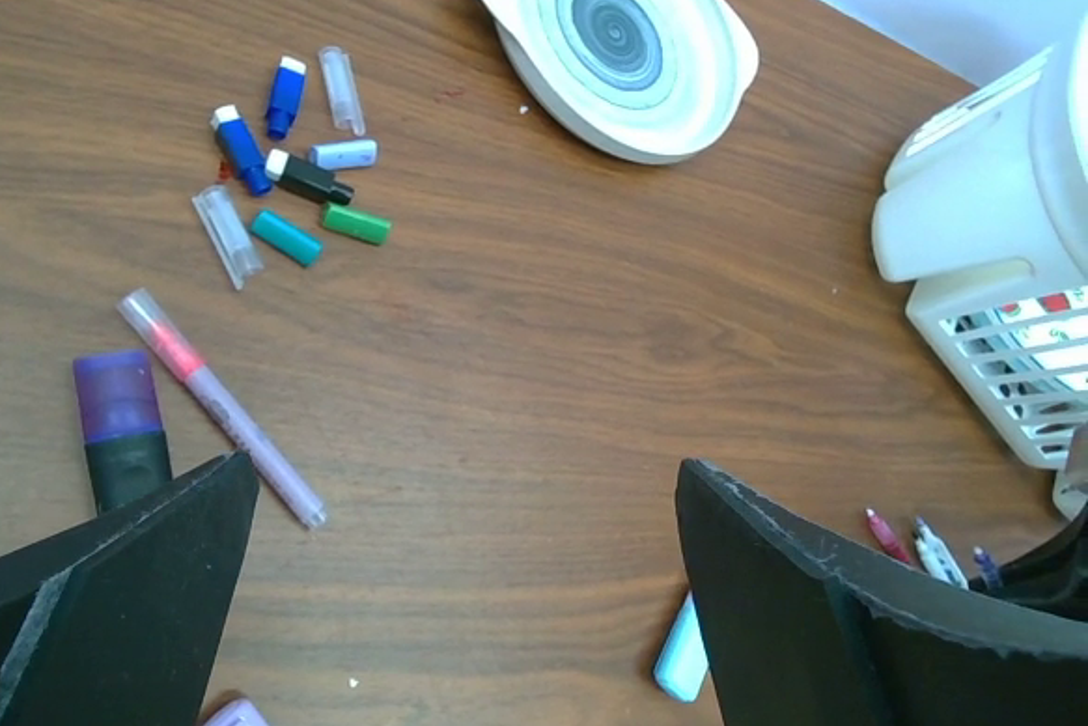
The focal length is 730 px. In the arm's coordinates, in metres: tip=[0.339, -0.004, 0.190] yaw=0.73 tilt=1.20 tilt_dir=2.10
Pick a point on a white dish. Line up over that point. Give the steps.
White dish: pixel (613, 25)
Spot straight below the gripper: (278, 527)
Offset right in the picture ≈ 0.176 m
Offset up in the picture ≈ 0.314 m
Picture right, in the arm's axes = (cos(yaw), sin(yaw)) = (cos(0.73), sin(0.73)) = (0.745, 0.667)
Picture up, in the arm's axes = (-sin(yaw), cos(yaw)) = (-0.667, 0.745)
Move = offset right * picture right + offset up * picture up = 0.176 * (0.745, 0.667) + 0.314 * (-0.667, 0.745) = (-0.078, 0.351) m
New position = tip + move = (0.339, -0.004) + (-0.078, 0.351) = (0.261, 0.347) m
Length of the move = sqrt((-0.078)^2 + 0.351^2) = 0.360 m
Lined up already (within 0.02 m)? 0.360 >= 0.02, so no
